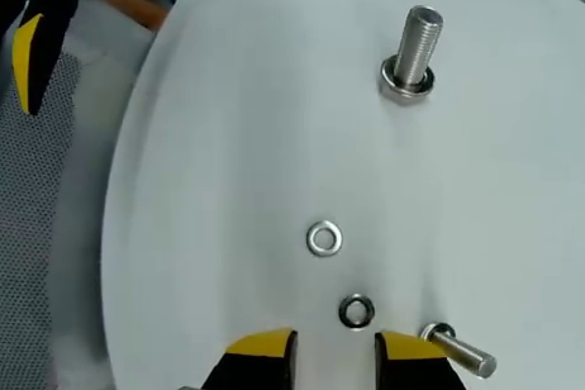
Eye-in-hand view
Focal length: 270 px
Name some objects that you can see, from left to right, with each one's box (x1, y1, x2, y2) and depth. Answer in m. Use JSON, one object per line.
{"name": "silver metal washer", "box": [306, 220, 342, 257], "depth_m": 0.146}
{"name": "silver metal bolt", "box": [380, 5, 443, 104], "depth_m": 0.143}
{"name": "silver metal washer", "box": [380, 56, 434, 104], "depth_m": 0.152}
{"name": "silver metal bolt", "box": [420, 323, 498, 379], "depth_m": 0.075}

